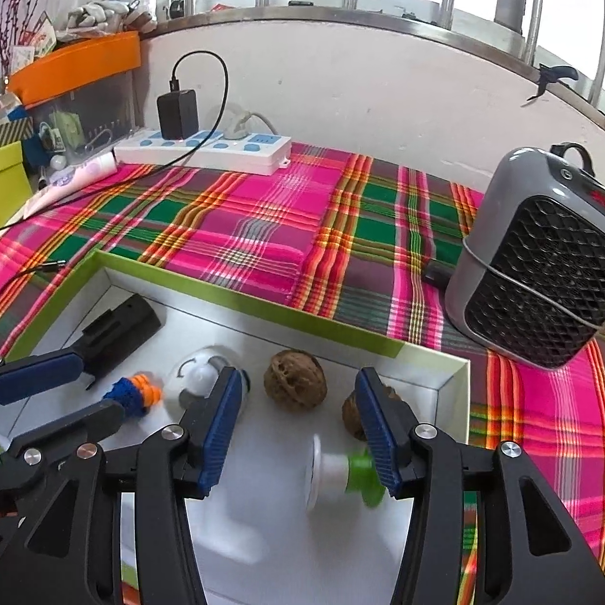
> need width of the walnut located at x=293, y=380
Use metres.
0.029 m
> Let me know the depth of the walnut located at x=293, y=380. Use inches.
5.2 in
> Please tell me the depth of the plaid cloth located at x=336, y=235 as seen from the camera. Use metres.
0.243 m
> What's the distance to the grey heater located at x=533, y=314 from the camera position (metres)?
0.133 m
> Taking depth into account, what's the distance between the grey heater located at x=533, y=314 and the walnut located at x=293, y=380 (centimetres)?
14.2 cm
